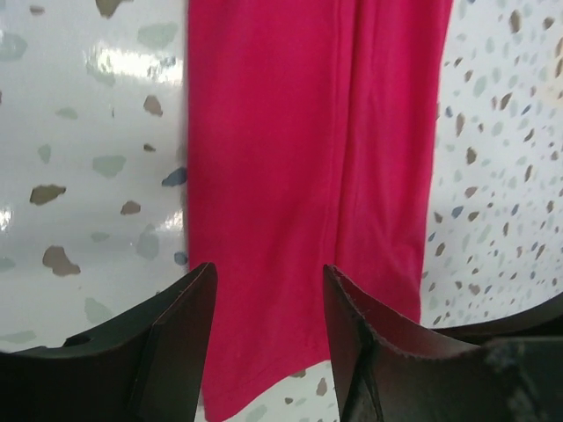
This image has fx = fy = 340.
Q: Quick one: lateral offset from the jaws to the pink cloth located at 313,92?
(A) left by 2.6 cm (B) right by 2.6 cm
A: (B) right by 2.6 cm
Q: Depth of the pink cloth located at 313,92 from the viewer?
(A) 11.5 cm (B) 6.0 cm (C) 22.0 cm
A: (C) 22.0 cm
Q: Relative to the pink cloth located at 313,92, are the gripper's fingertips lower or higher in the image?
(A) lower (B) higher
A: (A) lower
